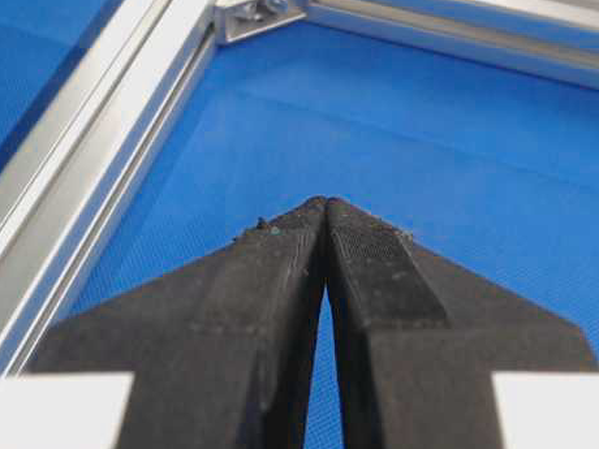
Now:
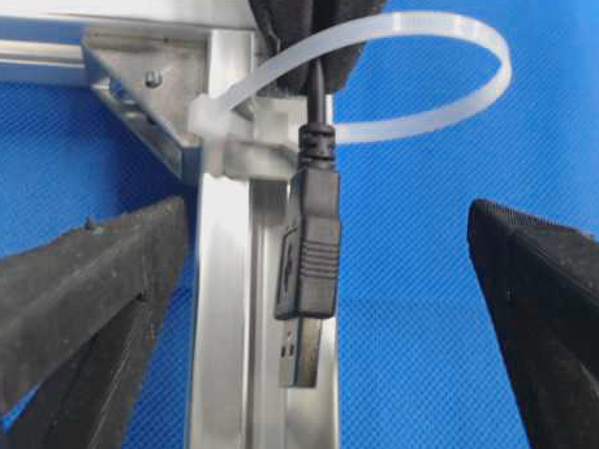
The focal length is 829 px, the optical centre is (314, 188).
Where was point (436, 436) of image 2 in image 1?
out of view
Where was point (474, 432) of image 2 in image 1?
out of view
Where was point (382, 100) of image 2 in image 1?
out of view
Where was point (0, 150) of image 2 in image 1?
out of view
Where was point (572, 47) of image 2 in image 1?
out of view
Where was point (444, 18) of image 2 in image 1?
out of view
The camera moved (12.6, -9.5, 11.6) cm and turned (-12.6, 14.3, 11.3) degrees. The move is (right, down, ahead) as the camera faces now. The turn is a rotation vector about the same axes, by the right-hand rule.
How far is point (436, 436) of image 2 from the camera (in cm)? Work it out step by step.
In image 1: out of view, so can't triangulate
Estimated depth ≈ 18.8 cm
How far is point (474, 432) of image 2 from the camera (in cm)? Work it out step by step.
In image 1: out of view, so can't triangulate
Estimated depth ≈ 19.0 cm
